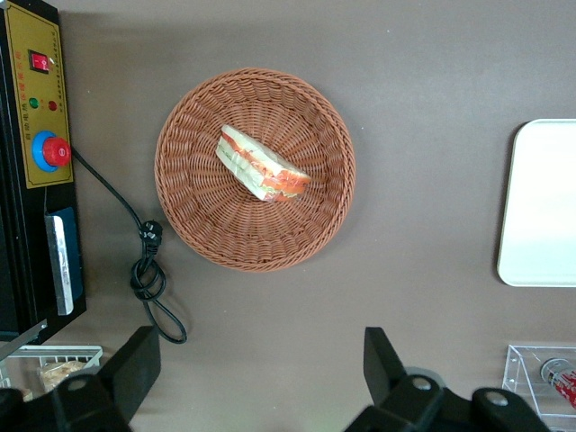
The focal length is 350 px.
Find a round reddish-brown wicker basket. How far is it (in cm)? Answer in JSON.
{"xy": [193, 225], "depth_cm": 54.2}
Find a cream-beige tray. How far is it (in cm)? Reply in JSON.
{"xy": [544, 207], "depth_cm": 54.5}
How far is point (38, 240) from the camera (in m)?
0.484
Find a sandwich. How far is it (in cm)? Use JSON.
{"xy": [261, 166], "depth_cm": 43.8}
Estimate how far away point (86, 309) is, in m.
0.622
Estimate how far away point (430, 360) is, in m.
0.615
